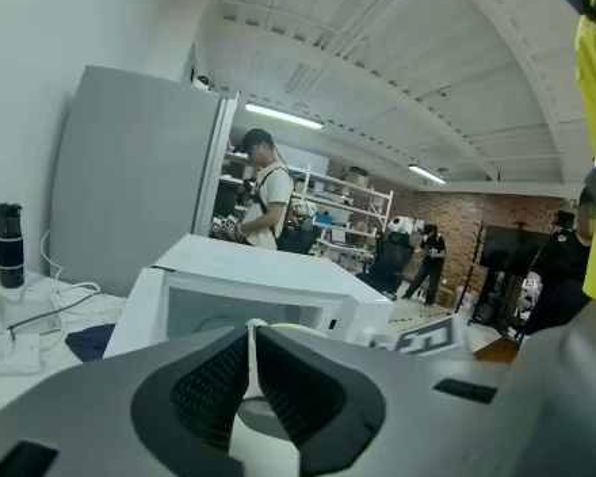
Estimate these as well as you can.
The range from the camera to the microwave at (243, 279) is 1.1 feet.
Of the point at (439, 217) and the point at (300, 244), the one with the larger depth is the point at (439, 217).
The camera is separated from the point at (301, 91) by 8.5 feet.
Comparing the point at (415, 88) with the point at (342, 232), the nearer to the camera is the point at (415, 88).
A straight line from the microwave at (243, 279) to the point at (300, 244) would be 5.8 feet long.
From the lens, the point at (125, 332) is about 0.4 feet away.
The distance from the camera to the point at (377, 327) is 1.3 feet.
